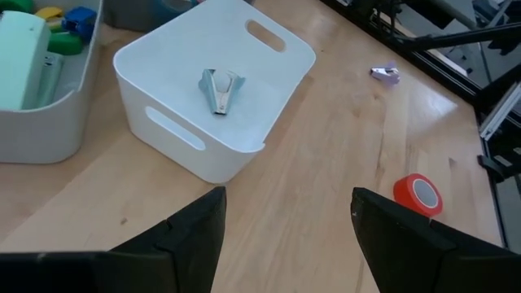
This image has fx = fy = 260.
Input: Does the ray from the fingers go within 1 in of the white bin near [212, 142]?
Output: Nope.
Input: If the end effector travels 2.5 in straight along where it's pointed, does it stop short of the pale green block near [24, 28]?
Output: Yep.
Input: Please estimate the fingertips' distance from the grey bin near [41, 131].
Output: About 7 in.
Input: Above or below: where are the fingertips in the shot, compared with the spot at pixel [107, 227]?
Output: Above.
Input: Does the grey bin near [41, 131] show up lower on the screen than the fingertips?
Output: Nope.
